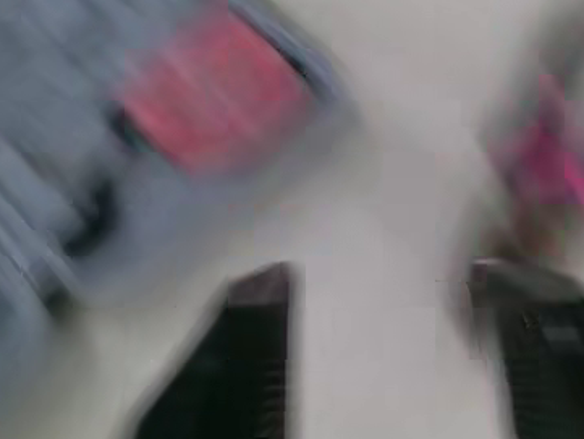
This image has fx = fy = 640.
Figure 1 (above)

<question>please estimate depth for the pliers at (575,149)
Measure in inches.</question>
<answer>8</answer>
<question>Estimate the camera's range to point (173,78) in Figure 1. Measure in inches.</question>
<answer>9</answer>
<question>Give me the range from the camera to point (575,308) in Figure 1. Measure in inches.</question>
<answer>3</answer>
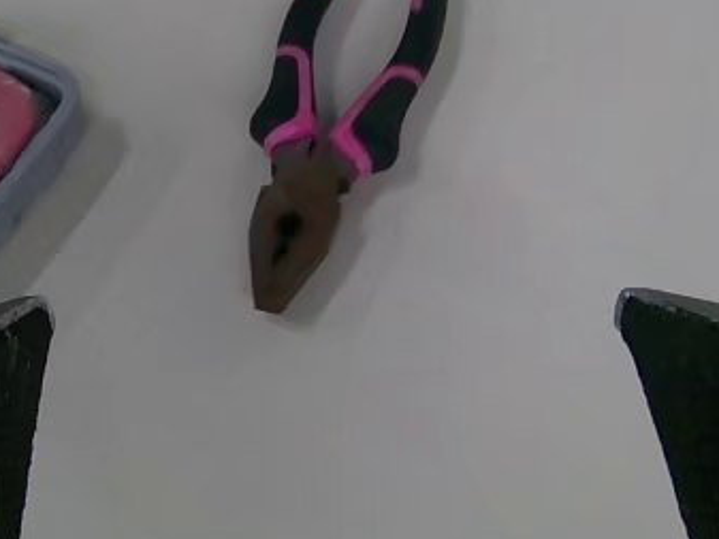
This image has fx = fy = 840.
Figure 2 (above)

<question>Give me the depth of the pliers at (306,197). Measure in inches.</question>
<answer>10</answer>
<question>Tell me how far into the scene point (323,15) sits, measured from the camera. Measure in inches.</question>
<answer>12</answer>
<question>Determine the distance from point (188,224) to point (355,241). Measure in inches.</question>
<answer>2</answer>
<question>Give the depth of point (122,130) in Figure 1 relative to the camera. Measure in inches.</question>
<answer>9</answer>
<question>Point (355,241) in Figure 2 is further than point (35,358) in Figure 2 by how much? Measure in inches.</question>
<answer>7</answer>
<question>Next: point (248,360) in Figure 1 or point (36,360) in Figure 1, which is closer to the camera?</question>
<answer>point (248,360) in Figure 1</answer>
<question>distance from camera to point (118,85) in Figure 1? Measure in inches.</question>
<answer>10</answer>
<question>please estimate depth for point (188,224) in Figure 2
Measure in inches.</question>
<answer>10</answer>
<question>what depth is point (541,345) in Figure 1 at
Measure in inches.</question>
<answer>3</answer>
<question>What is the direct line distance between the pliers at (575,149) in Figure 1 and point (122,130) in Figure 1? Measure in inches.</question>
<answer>6</answer>
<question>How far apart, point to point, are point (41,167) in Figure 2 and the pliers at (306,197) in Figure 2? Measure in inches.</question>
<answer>3</answer>
